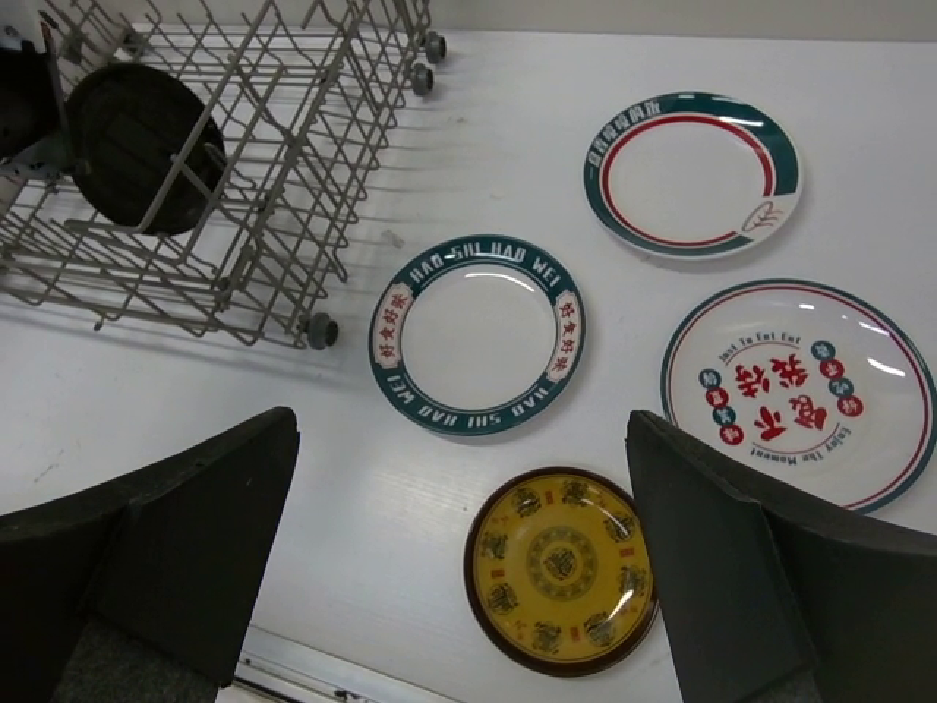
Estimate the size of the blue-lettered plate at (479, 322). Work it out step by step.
True size ~ 19.7 cm
Opposite edges: (371, 356), (583, 314)
Apparent size = sqrt((583 - 371)**2 + (356 - 314)**2) = 216 px
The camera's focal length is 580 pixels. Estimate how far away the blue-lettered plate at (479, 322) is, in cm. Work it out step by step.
Depth = focal length * true size / apparent size = 580 * 19.7 / 216 = 52.9 cm
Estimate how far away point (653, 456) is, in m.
0.12
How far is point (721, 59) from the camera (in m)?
0.61
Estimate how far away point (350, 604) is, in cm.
46.8
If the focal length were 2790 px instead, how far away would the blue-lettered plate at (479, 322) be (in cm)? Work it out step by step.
Depth = focal length * true size / apparent size = 2790 * 19.7 / 216 = 254.5 cm
